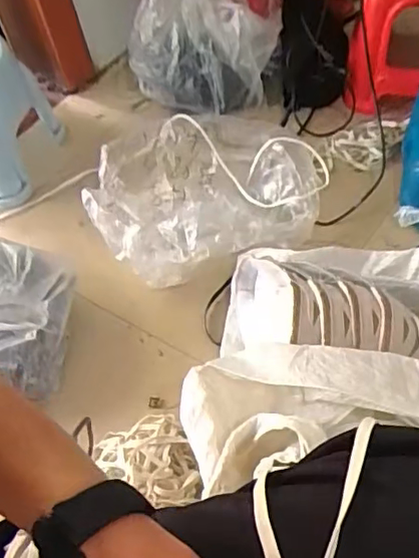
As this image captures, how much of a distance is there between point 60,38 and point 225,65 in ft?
1.182

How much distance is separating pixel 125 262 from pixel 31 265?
143 millimetres

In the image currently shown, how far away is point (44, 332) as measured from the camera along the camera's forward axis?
835 mm

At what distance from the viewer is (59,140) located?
4.305 ft

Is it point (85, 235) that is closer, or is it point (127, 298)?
point (127, 298)

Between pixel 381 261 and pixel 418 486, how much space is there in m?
0.651

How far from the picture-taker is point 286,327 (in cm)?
91.4

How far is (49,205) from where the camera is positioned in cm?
115.1

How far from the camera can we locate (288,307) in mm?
908

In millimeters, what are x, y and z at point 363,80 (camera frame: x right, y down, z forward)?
(299, -367, 1179)

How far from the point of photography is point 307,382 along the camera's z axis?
22.97 inches

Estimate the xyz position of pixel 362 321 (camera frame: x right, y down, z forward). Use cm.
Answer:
(18.6, 5.3, 69.3)

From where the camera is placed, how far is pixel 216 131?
1164 millimetres

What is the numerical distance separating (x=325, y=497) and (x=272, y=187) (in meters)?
0.805

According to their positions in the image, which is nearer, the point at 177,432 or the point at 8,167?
the point at 177,432

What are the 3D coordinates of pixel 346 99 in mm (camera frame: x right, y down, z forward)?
(275, -343, 1215)

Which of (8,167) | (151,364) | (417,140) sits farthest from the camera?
(8,167)

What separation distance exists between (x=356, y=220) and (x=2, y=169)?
2.154 ft

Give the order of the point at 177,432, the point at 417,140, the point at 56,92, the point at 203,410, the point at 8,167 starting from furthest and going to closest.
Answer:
1. the point at 56,92
2. the point at 8,167
3. the point at 417,140
4. the point at 177,432
5. the point at 203,410

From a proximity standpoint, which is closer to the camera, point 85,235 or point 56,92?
point 85,235

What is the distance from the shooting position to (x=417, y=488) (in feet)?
0.929

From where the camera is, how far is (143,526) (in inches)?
10.61

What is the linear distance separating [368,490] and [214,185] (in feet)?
2.779
